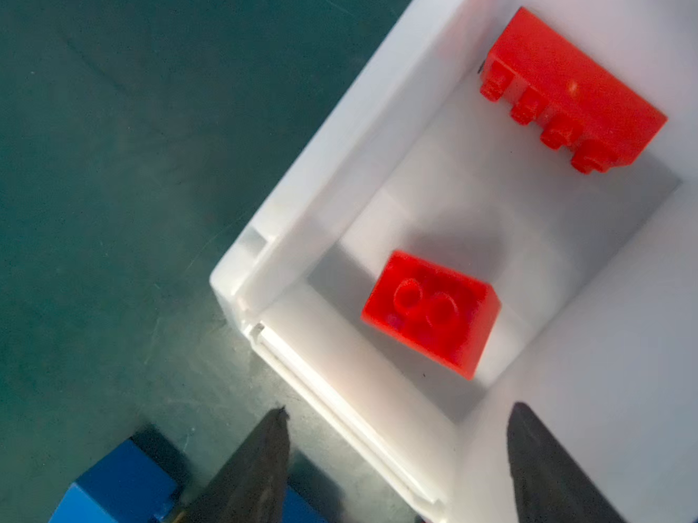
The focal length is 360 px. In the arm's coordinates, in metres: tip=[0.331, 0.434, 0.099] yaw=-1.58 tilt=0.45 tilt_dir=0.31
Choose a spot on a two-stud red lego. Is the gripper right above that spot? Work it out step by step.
Two-stud red lego: pixel (429, 313)
Spot straight below the gripper: (409, 330)
Offset right in the picture ≈ 0.010 m
Offset up in the picture ≈ 0.020 m
Picture right, in the arm's axes = (cos(yaw), sin(yaw)) = (cos(-1.58), sin(-1.58)) = (-0.009, -1.000)
Picture up, in the arm's axes = (-sin(yaw), cos(yaw)) = (1.000, -0.009)
Move = offset right × picture right + offset up × picture up = 0.010 × (-0.009, -1.000) + 0.020 × (1.000, -0.009) = (0.020, -0.010) m
New position = tip + move = (0.331, 0.434) + (0.020, -0.010) = (0.351, 0.424) m
Distance to move = √(0.020² + (-0.010)²) = 0.022 m
Lined up (within 0.02 m)? 0.022 ≥ 0.02, so no
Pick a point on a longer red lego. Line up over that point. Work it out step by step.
Longer red lego: pixel (571, 90)
Spot straight below the gripper: (409, 330)
Offset right in the picture ≈ 0.061 m
Offset up in the picture ≈ 0.096 m
Picture right, in the arm's axes = (cos(yaw), sin(yaw)) = (cos(-1.58), sin(-1.58)) = (-0.009, -1.000)
Picture up, in the arm's axes = (-sin(yaw), cos(yaw)) = (1.000, -0.009)
Move = offset right × picture right + offset up × picture up = 0.061 × (-0.009, -1.000) + 0.096 × (1.000, -0.009) = (0.095, -0.062) m
New position = tip + move = (0.331, 0.434) + (0.095, -0.062) = (0.426, 0.372) m
Distance to move = √(0.095² + (-0.062)²) = 0.113 m
Lined up to begin with (within 0.02 m)? 0.113 ≥ 0.02, so no
